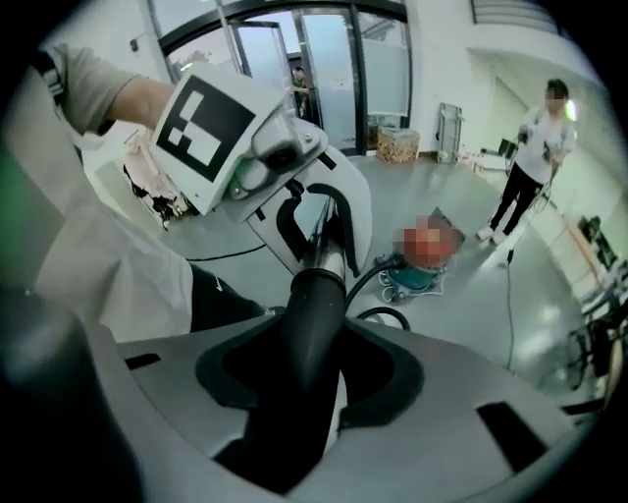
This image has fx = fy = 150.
Range to the spot at (377, 118)? A rough figure will do. About 197cm from the camera.
Compute the depth of the spot at (415, 193) in camera coordinates. A rough figure will do. It's 156cm away.
Camera-to-vacuum cleaner near (413, 277) range? A rough figure will do. That's 74cm.
Compare the depth of the spot at (409, 202) and the spot at (280, 248). Which is farther? Farther: the spot at (409, 202)
How far is the spot at (368, 284) from where the picture was taken? A rough figure will do. It's about 99cm away.
Can you tell me whether the spot at (205, 233) or the spot at (253, 240) is closer to the camera? I'd say the spot at (253, 240).
